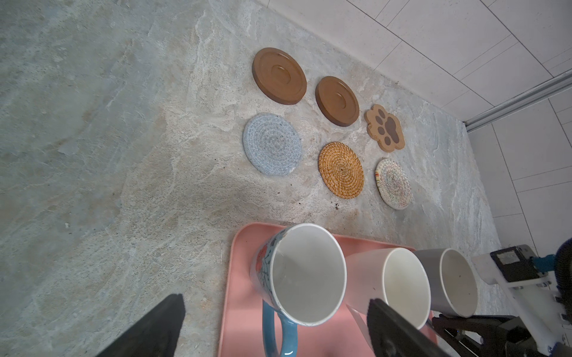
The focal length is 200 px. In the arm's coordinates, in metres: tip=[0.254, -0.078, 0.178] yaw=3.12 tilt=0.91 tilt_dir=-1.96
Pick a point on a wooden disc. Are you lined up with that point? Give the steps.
Wooden disc: pixel (278, 76)
Where the gripper would land, going straight down: (214, 285)
Gap right in the image ~ 0.082 m
Gap up in the image ~ 0.338 m
Image right, in the arm's axes = (cos(yaw), sin(yaw)) = (cos(3.12), sin(3.12)) = (-1.000, 0.022)
Image up, in the arm's axes = (-sin(yaw), cos(yaw)) = (-0.022, -1.000)
Move = gap right * image right + gap up * image up = 0.082 * (-1.000, 0.022) + 0.338 * (-0.022, -1.000) = (-0.089, -0.336) m
Goal = tip + move = (0.254, -0.078) + (-0.089, -0.336) = (0.165, -0.414) m
Distance to move = sqrt((-0.089)**2 + (-0.336)**2) = 0.348 m
Lined up (within 0.02 m)? 0.348 >= 0.02, so no
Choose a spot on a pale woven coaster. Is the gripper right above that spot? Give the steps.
Pale woven coaster: pixel (338, 161)
Where the gripper would land, going straight down: (214, 285)
Gap right in the image ~ 0.211 m
Gap up in the image ~ 0.198 m
Image right, in the arm's axes = (cos(yaw), sin(yaw)) = (cos(3.12), sin(3.12)) = (-1.000, 0.022)
Image up, in the arm's axes = (-sin(yaw), cos(yaw)) = (-0.022, -1.000)
Move = gap right * image right + gap up * image up = 0.211 * (-1.000, 0.022) + 0.198 * (-0.022, -1.000) = (-0.215, -0.193) m
Goal = tip + move = (0.254, -0.078) + (-0.215, -0.193) = (0.039, -0.271) m
Distance to move = sqrt((-0.215)**2 + (-0.193)**2) = 0.289 m
Lined up (within 0.02 m)? 0.289 >= 0.02, so no
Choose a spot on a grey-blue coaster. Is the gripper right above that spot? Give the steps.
Grey-blue coaster: pixel (271, 139)
Where the gripper would land, going straight down: (214, 285)
Gap right in the image ~ 0.069 m
Gap up in the image ~ 0.206 m
Image right, in the arm's axes = (cos(yaw), sin(yaw)) = (cos(3.12), sin(3.12)) = (-1.000, 0.022)
Image up, in the arm's axes = (-sin(yaw), cos(yaw)) = (-0.022, -1.000)
Move = gap right * image right + gap up * image up = 0.069 * (-1.000, 0.022) + 0.206 * (-0.022, -1.000) = (-0.074, -0.204) m
Goal = tip + move = (0.254, -0.078) + (-0.074, -0.204) = (0.180, -0.282) m
Distance to move = sqrt((-0.074)**2 + (-0.204)**2) = 0.217 m
Lined up (within 0.02 m)? 0.217 >= 0.02, so no
